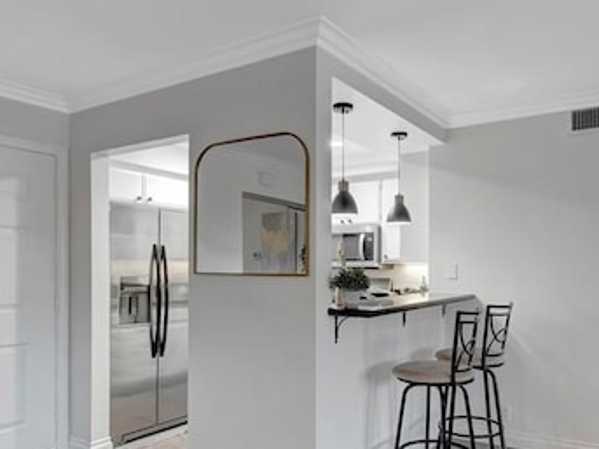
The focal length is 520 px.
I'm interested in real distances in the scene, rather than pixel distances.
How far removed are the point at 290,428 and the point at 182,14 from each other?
6.65ft

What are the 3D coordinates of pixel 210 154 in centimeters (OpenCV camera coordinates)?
(-48, -37, 303)

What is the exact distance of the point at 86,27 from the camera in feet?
9.12

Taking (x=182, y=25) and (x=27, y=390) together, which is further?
(x=27, y=390)

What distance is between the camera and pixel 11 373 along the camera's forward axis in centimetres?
355

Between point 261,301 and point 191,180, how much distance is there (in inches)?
34.3

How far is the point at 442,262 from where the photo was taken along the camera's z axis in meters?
3.87

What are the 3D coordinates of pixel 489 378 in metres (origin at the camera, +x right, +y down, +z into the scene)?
(1.38, 1.11, 3.55)

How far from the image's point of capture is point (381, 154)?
15.1ft

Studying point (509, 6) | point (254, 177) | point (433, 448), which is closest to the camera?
point (509, 6)

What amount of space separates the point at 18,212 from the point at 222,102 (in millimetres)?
1671

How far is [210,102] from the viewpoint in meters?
3.07

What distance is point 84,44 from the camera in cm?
299

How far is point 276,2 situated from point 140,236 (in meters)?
2.40

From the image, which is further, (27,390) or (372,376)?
(27,390)

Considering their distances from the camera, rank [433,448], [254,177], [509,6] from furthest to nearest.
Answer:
[433,448]
[254,177]
[509,6]

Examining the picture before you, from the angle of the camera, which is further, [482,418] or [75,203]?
[75,203]

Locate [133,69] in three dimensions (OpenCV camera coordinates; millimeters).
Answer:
(-943, -890, 3294)

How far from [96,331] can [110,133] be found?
4.37ft

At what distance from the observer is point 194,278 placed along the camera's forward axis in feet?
10.0

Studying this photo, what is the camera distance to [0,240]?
3586mm

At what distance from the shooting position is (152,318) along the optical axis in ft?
13.7

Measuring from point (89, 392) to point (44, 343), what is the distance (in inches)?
17.8
